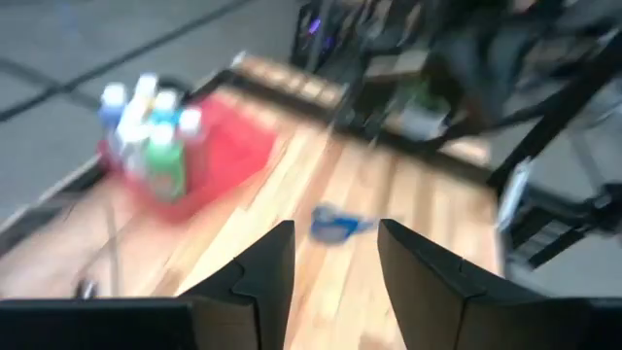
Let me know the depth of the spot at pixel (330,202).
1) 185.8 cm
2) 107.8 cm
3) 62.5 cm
3) 62.5 cm

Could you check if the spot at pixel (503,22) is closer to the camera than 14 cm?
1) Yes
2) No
2) No

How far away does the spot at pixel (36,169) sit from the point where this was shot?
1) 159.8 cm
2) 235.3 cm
1) 159.8 cm

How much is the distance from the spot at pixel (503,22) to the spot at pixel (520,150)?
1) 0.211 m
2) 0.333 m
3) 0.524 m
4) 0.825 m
3) 0.524 m

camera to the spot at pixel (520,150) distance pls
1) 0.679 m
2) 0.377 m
1) 0.679 m

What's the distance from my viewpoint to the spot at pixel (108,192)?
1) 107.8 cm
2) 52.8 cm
2) 52.8 cm

